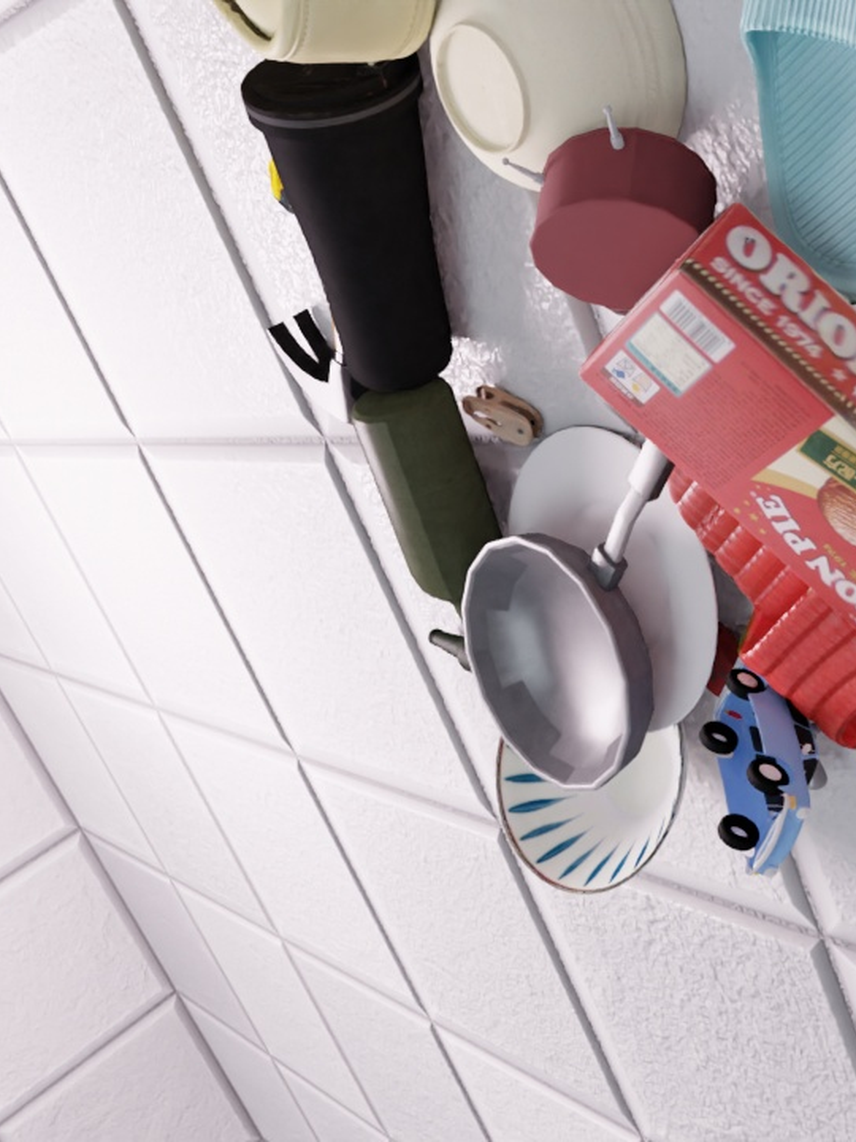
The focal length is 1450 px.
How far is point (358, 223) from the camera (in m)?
0.864
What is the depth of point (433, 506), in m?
0.991
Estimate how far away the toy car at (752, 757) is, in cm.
84.0
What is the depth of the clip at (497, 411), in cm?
98.5
